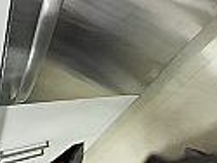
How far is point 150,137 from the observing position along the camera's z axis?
1001 millimetres

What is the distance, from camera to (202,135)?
776 mm

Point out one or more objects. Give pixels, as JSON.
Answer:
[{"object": "bar handle", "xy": [39, 45]}]

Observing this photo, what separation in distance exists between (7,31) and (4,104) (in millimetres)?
273

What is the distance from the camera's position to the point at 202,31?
782mm

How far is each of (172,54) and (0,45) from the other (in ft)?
2.348

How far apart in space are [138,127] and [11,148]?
746 mm

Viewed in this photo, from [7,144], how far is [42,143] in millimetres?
187

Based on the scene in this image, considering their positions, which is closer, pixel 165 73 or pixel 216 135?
pixel 216 135

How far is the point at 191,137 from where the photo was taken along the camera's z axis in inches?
31.93

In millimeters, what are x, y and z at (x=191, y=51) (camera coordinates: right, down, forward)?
(435, -159, 817)

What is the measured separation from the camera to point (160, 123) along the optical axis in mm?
946

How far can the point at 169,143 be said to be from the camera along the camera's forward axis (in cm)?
90.3

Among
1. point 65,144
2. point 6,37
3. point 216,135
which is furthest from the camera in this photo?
point 65,144

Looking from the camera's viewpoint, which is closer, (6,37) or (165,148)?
(6,37)

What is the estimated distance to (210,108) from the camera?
2.470 feet

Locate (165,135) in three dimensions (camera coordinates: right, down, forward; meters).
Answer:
(0.336, 0.321, 0.918)

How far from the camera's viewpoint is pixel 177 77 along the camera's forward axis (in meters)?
0.870
